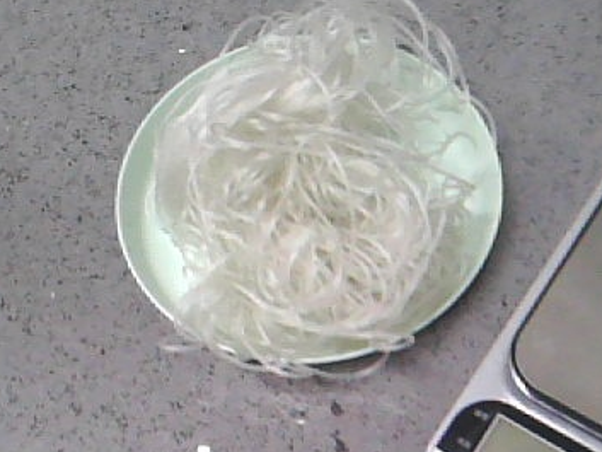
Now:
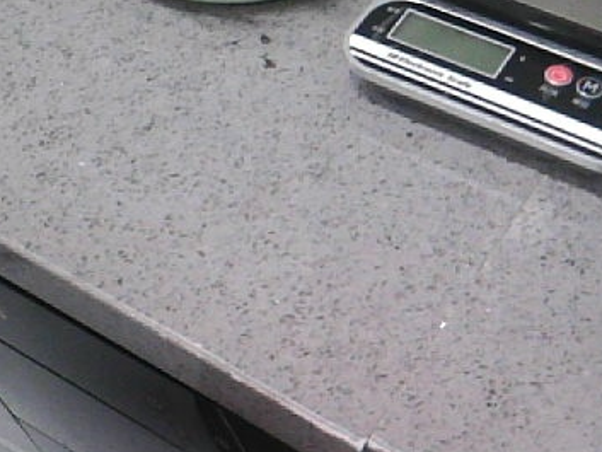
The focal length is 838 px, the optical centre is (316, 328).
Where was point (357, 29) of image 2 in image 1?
[440, 442]
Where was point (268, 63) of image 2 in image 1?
[340, 446]
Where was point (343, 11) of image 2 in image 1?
[423, 370]
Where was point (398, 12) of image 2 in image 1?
[486, 419]
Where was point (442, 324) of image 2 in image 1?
out of view
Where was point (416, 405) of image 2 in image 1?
out of view
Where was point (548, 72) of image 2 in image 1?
out of view
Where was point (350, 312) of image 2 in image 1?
out of view
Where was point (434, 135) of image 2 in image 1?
out of view
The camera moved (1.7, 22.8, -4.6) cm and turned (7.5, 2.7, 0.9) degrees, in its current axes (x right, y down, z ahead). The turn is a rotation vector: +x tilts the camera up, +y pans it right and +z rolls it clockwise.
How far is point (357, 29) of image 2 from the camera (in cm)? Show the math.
Match in image 1: (440, 442)
Lens distortion: small
Without the rotation = (440, 442) rotated by (-7.5, -2.7, -0.9) degrees = (405, 554)
Shift in y = 554 − 29 = 525 px
Pixels from centre = 554 − 328 = 226 px
Depth = (focal length × move down − pixels from centre × move ahead) ÷ shift = (838 × 22.8 − 226 × (-4.6)) ÷ 525 = (19106.4 − (-1039.6)) ÷ 525 = 20146 ÷ 525 = 38.4 cm
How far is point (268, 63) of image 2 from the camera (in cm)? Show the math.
Match in image 1: (340, 446)
Lens distortion: small
Without the rotation = (340, 446) rotated by (-7.5, -2.7, -0.9) degrees = (303, 561)
Shift in y = 561 − 63 = 498 px
Pixels from centre = 561 − 328 = 233 px
Depth = (focal length × move down − pixels from centre × move ahead) ÷ shift = (838 × 22.8 − 233 × (-4.6)) ÷ 498 = (19106.4 − (-1071.8)) ÷ 498 = 20178.2 ÷ 498 = 40.5 cm
